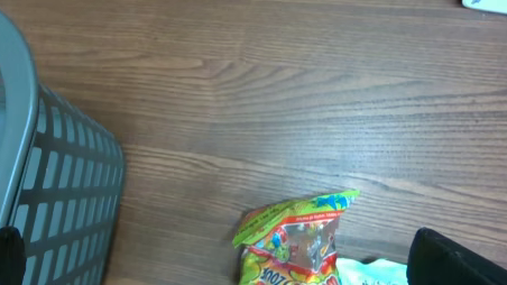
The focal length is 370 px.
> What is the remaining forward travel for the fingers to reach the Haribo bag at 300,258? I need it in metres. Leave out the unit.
0.206
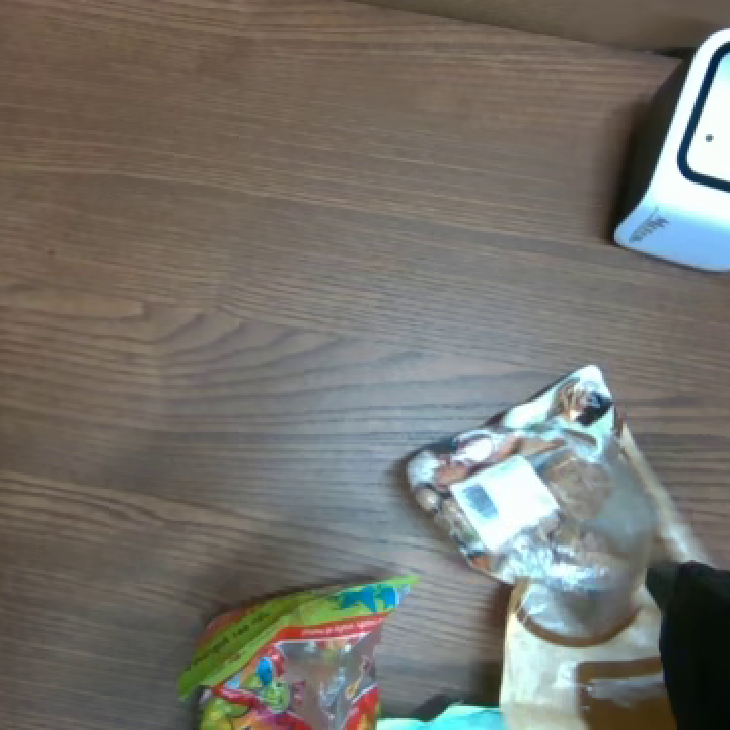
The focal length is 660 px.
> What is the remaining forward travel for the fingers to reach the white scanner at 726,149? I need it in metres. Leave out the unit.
0.345
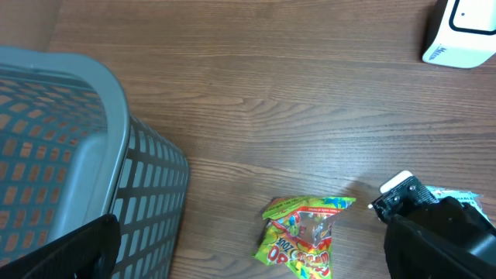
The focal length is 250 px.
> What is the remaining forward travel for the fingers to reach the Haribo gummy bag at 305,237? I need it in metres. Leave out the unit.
0.209
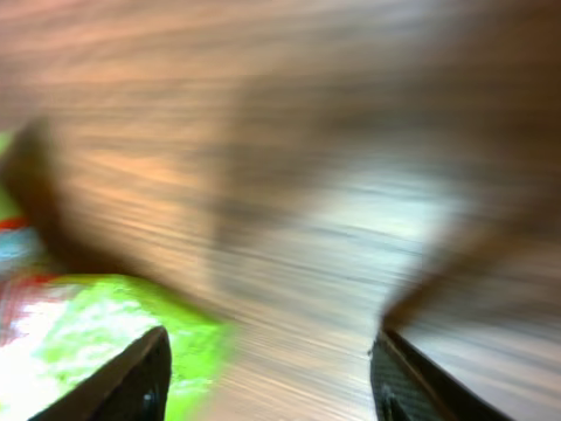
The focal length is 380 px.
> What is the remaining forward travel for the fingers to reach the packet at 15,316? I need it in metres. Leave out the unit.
0.018
